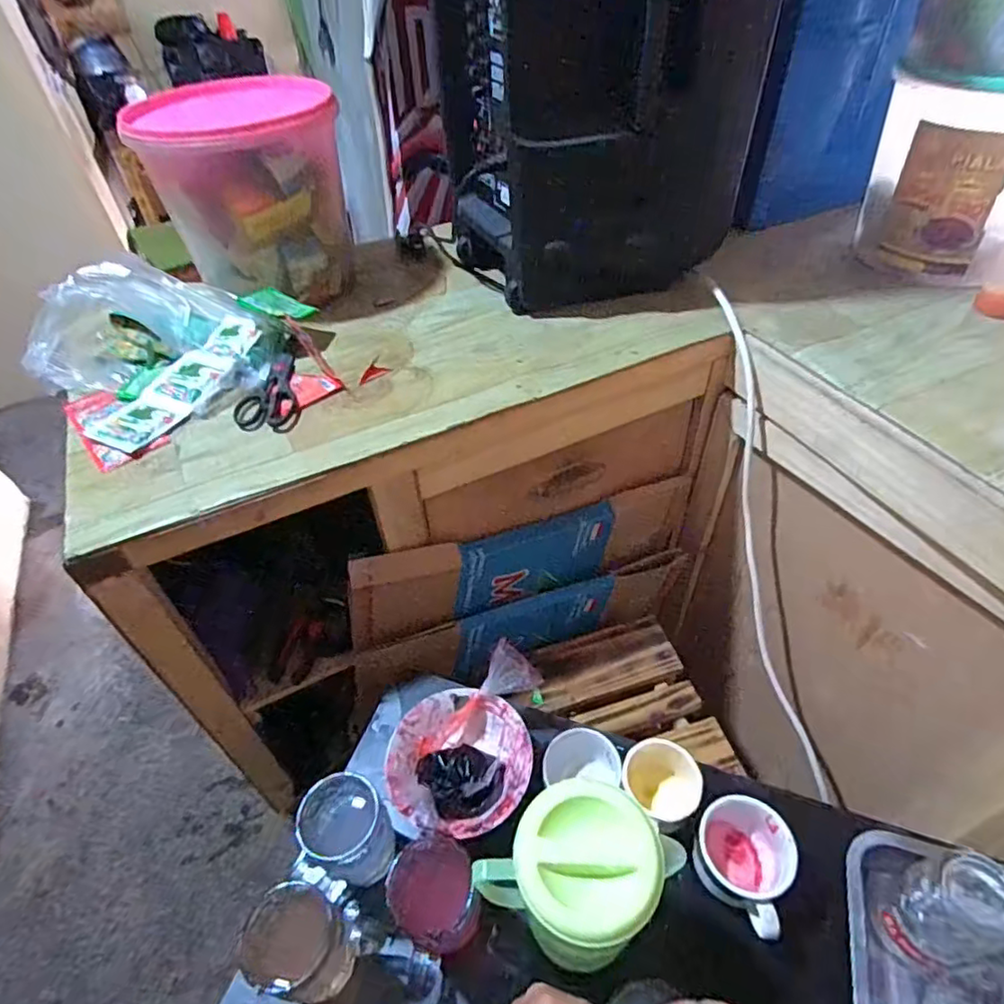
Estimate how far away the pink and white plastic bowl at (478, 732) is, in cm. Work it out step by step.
Edge pixels: (458, 688), (459, 840)
Physical span ≈ 17.0 cm
Span in pixels = sqrt((459 - 458)^2 + (840 - 688)^2) = 152 px
Focal length ≈ 600 px
Depth = focal length * physical span / span in pixels = 600 * 17.0 / 152 = 67.1 cm
